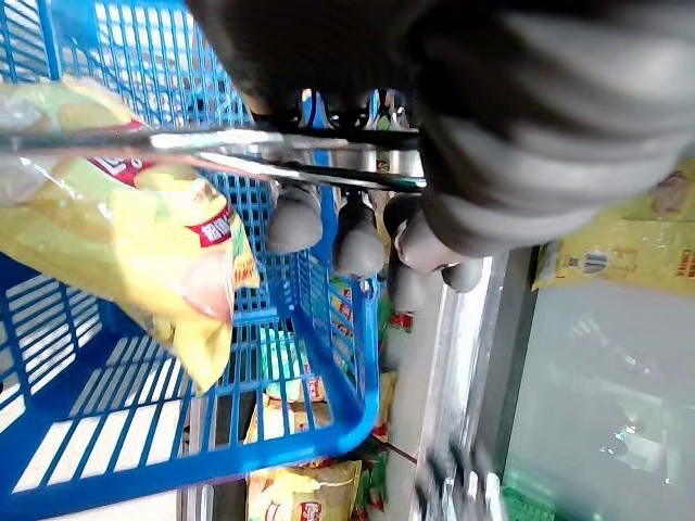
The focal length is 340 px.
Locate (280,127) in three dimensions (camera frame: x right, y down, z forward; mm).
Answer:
(-24, -49, 109)

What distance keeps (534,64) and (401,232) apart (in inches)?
2.65

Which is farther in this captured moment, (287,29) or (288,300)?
(288,300)

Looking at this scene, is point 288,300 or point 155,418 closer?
point 155,418

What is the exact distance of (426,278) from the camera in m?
0.13

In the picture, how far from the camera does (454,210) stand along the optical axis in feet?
0.24

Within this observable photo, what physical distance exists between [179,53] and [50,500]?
40.7 cm

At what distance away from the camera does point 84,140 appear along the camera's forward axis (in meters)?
0.10

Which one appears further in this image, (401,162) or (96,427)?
(96,427)

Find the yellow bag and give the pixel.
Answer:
[129, 249]

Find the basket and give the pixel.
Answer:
(316, 424)

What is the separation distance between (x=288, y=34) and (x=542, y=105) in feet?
0.15

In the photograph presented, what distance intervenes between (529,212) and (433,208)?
0.02m

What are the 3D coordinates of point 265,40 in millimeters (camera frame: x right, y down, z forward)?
(-18, -47, 67)

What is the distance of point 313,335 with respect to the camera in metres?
0.38

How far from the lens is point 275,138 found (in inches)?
4.25

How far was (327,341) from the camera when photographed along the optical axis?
0.35m

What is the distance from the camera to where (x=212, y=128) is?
0.11 m

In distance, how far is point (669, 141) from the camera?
5.1cm
